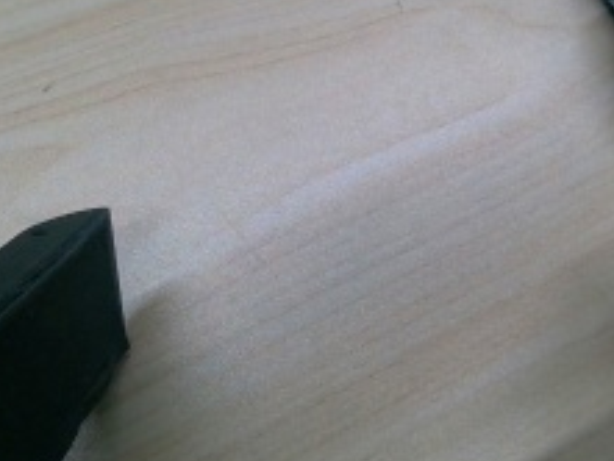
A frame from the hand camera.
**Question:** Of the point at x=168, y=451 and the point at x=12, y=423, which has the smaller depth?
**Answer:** The point at x=12, y=423.

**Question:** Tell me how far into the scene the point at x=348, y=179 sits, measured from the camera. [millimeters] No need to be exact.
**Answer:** 113 millimetres.

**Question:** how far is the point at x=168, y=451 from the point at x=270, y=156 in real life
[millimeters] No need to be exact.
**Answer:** 54 millimetres.

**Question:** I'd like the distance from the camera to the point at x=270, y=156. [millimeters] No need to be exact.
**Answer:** 115 millimetres.

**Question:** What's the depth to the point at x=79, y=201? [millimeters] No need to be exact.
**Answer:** 113 millimetres.

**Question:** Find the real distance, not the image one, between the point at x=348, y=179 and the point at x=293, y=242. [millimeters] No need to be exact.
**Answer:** 16 millimetres.

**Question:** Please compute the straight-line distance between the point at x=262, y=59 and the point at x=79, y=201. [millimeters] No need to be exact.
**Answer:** 46 millimetres.

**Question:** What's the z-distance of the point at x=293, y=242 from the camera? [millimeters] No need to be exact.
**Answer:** 108 millimetres.

